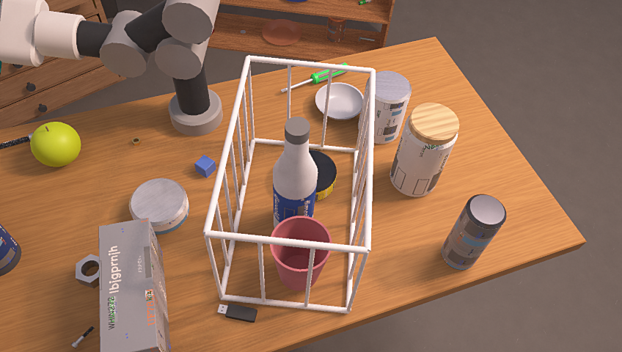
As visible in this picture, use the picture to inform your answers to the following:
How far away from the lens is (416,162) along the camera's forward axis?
756mm

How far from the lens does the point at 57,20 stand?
74.4cm

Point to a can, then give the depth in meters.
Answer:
(473,231), 0.670 meters

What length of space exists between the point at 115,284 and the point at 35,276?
18.6cm

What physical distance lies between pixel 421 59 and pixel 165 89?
114.5cm

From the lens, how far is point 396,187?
2.722ft

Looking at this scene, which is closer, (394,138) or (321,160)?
(321,160)

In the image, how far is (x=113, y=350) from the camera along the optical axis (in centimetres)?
57.1

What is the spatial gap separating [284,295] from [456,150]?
0.399 metres

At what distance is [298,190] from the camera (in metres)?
0.663

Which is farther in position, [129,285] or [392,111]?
[392,111]

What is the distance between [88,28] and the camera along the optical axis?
2.474ft

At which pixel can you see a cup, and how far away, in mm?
(299, 255), 756 mm

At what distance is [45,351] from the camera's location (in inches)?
26.11

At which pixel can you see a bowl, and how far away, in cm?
[340,101], 94.0 cm

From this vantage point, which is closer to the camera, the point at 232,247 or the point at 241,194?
the point at 232,247

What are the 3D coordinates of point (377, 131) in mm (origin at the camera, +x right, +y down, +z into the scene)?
(112, -75, 861)

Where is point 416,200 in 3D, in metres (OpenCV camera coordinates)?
(0.172, 0.040, 0.828)

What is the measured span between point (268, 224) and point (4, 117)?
1.318m

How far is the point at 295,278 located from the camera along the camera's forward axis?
0.675 meters

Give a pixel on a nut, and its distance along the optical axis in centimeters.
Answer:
[84, 268], 72.0 centimeters
